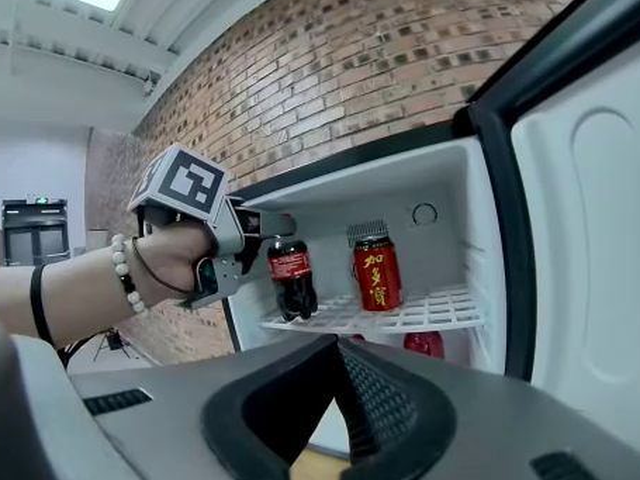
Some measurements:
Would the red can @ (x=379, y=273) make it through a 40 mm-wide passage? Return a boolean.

False

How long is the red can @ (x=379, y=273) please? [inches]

4.5 in.

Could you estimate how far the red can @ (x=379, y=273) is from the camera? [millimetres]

297 mm.

